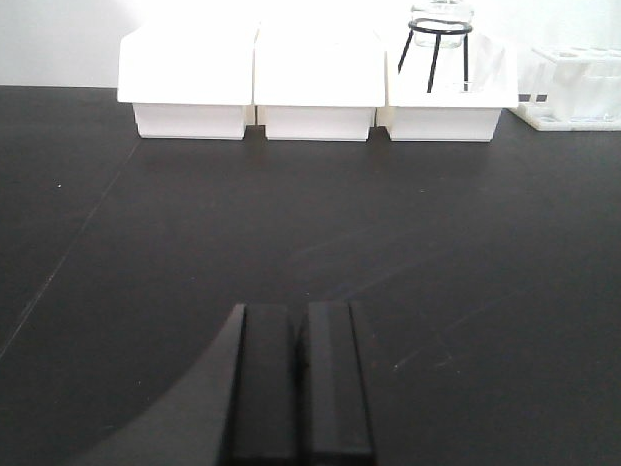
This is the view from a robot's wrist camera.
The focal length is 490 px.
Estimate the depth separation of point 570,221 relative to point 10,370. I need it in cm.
around 17.6 centimeters
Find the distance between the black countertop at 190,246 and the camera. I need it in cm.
around 41.1 centimeters
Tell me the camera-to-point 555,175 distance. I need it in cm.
around 55.5 centimeters
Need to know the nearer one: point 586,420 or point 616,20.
point 586,420
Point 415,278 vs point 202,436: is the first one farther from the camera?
yes
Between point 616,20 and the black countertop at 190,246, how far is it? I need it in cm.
around 75.7 centimeters
